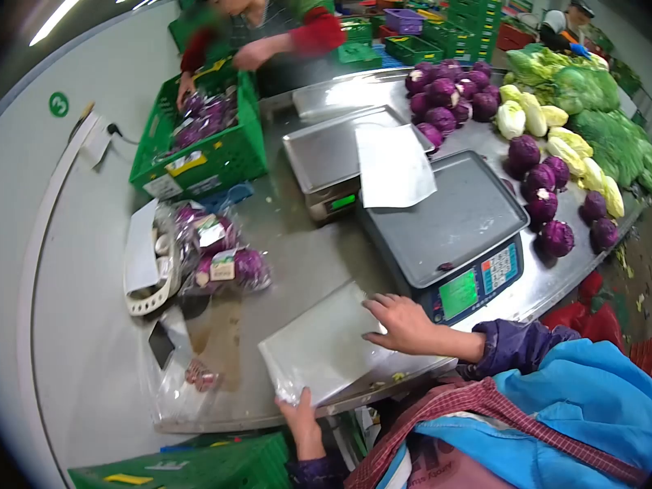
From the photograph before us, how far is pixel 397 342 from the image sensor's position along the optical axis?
33.0 centimetres

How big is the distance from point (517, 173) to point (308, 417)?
0.889 meters

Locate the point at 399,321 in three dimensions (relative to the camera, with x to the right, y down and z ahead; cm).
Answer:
(10.4, 10.8, 33.3)

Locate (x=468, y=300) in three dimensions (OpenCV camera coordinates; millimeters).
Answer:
(297, 118, 457)

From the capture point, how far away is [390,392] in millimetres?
432

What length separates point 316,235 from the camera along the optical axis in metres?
0.617

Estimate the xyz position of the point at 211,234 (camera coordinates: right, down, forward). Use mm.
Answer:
(-268, -23, 547)

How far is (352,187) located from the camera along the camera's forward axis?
58.3cm

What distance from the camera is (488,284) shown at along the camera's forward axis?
0.453 m

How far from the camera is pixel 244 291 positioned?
533mm

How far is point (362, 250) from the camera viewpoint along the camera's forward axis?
1.924 ft

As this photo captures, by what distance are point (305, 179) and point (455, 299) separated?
1.349 feet

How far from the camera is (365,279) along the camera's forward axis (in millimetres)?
547

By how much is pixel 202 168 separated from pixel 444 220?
62.8 centimetres

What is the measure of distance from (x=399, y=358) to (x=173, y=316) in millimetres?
574

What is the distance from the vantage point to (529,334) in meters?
0.238

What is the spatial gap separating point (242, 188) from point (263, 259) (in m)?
0.245
